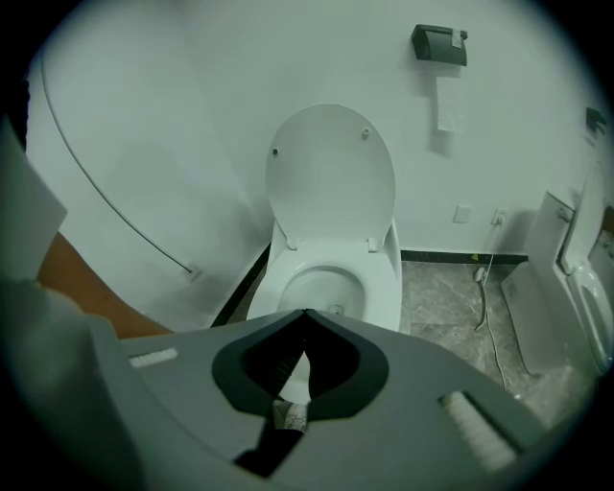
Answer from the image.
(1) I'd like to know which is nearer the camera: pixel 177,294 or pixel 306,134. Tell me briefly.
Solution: For pixel 177,294 versus pixel 306,134, closer to the camera is pixel 306,134.
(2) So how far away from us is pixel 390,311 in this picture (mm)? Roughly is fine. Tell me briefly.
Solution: The distance from the camera to pixel 390,311 is 275 mm.
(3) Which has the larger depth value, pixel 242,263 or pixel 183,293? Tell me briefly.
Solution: In this photo, of pixel 242,263 and pixel 183,293, the more distant one is pixel 242,263.
